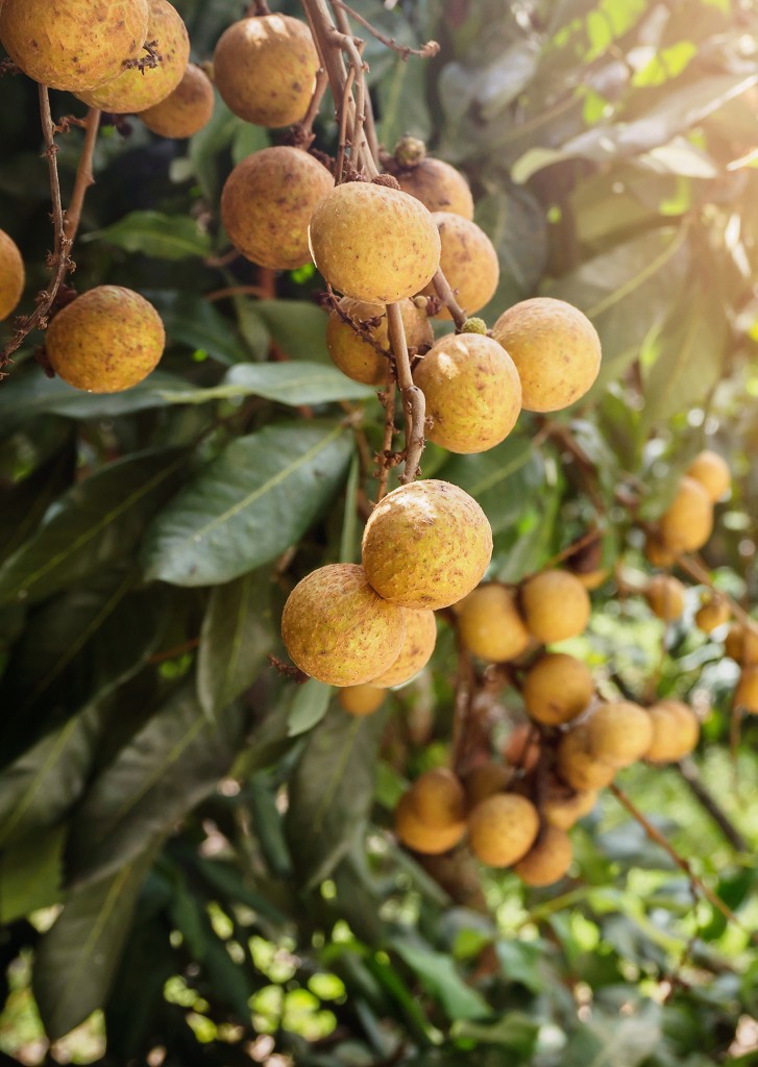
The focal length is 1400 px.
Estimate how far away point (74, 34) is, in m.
0.266
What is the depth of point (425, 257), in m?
0.276
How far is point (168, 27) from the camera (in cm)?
30.0
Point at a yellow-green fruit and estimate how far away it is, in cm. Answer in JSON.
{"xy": [426, 545], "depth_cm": 25.8}
